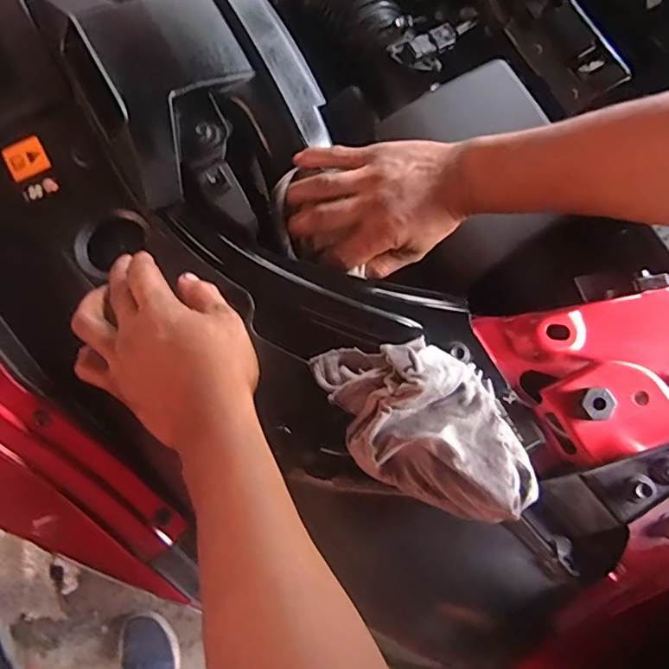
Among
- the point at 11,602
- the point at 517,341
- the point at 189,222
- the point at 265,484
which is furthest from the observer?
the point at 11,602

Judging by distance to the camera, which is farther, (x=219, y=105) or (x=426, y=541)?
(x=219, y=105)

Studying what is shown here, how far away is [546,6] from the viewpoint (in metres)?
0.498

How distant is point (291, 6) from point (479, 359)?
1.506ft

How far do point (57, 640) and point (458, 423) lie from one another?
1.269 meters

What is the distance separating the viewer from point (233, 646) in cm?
24.8

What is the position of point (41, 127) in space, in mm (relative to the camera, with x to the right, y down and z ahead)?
(-253, -179, 454)

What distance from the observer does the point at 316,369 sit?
1.233ft

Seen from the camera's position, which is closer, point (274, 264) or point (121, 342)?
point (121, 342)

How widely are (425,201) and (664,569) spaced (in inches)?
11.73

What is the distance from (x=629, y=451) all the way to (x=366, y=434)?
176mm

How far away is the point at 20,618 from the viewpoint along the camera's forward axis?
116.3 cm

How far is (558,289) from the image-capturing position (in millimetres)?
979

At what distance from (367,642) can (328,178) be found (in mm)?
322

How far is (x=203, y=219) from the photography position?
17.15 inches

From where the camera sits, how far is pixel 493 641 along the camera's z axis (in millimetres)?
354

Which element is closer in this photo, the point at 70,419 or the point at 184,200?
the point at 70,419

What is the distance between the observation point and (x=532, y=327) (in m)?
0.390

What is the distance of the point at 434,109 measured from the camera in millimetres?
505

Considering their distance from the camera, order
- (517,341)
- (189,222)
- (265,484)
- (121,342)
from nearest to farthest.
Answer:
(265,484)
(121,342)
(517,341)
(189,222)

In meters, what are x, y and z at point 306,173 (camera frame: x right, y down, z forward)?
(-0.024, -0.140, 0.456)

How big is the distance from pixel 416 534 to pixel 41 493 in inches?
10.49

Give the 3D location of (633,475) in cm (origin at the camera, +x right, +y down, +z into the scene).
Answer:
(19.2, 9.1, 33.9)
